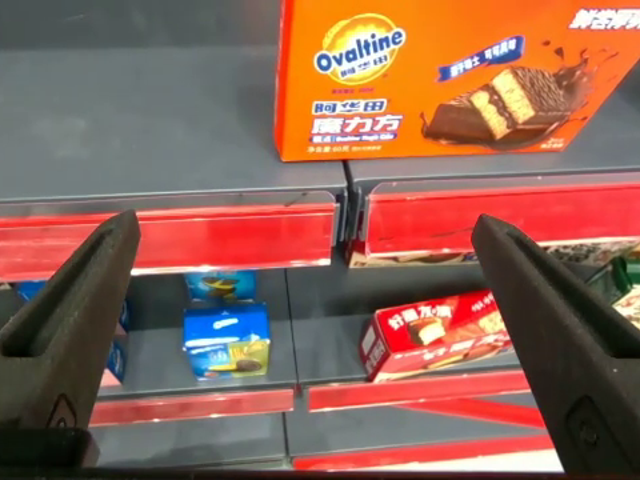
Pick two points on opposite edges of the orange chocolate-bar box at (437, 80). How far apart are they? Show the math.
Actual span ~ 17.9 cm
Edge pixels: (278, 80), (620, 80)
Span in pixels = 620 - 278 = 342 px
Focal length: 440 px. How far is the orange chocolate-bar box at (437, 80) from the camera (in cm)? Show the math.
Distance from the camera = focal length * actual span / span in pixels = 440 * 17.9 / 342 = 23.0 cm
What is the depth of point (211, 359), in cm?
55.4
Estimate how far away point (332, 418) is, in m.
0.966
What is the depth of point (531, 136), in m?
0.257
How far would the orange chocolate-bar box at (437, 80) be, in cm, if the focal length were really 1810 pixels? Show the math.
Distance from the camera = focal length * actual span / span in pixels = 1810 * 17.9 / 342 = 94.7 cm
